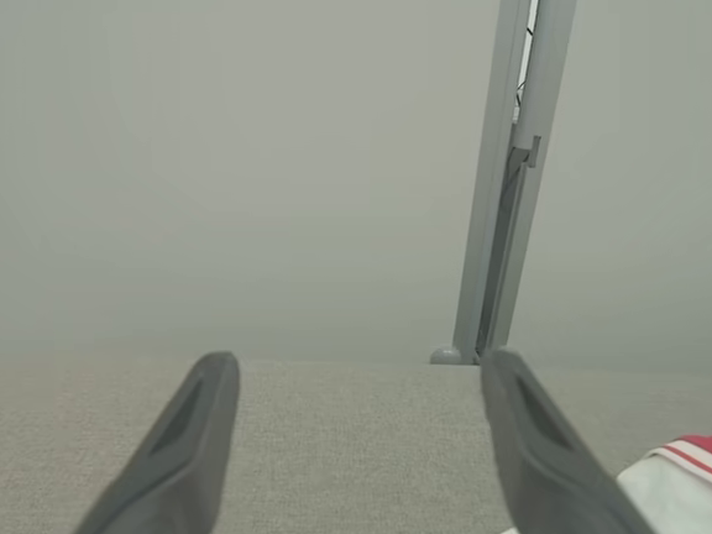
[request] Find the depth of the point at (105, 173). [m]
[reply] About 0.680 metres.
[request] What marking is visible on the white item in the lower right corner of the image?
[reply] It has a red section and a red stripe along its edge.
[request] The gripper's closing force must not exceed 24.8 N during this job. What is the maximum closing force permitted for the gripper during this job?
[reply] The maximum permitted closing force is 24.8 N.
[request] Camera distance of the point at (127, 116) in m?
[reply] About 0.660 metres.
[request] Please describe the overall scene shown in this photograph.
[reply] Two dark gripper fingers extend over a flat, grey, finely textured surface, with a partly visible white and red cloth at the lower right. Behind the surface is a plain, pale grey background with a tall grey metal structure standing to the right of centre.
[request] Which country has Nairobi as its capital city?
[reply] Nairobi is the capital city of Kenya.
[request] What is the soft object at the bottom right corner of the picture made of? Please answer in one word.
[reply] Fabric
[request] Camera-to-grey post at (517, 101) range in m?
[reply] About 0.670 metres.
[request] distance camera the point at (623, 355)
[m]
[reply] About 0.766 metres.
